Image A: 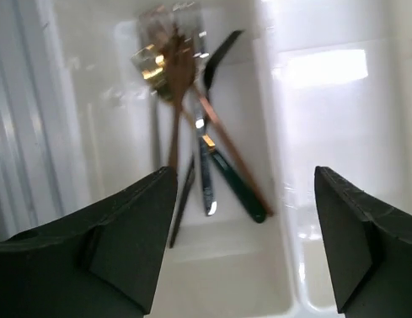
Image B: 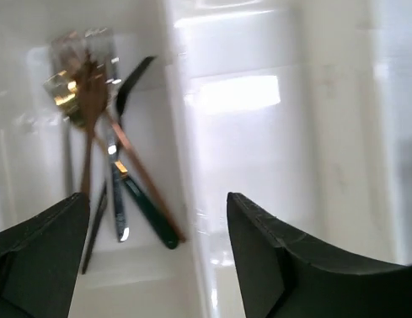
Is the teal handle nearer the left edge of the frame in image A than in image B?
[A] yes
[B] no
[B] no
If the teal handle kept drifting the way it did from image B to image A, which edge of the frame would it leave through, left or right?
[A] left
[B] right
[B] right
